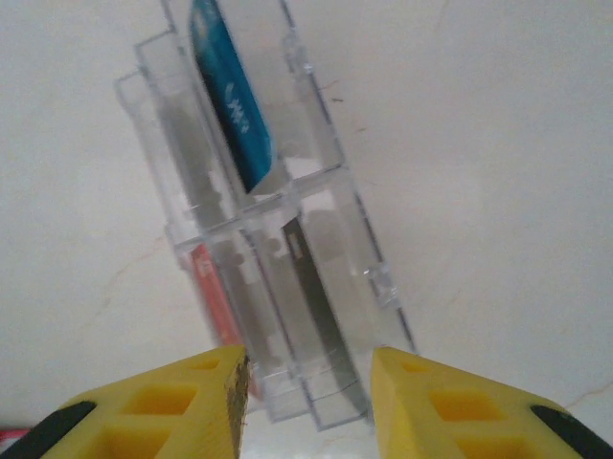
Query: With pixel x growing to the right, is the gripper's x-coordinate smaller or larger than the red card near [215, 296]'s in the camera image?
[a] larger
[b] smaller
Result: [a] larger
Query: If the image is read out row by row starting from the top, is the blue card near [230, 96] reached after the red card near [215, 296]?
[a] yes
[b] no
Result: [b] no
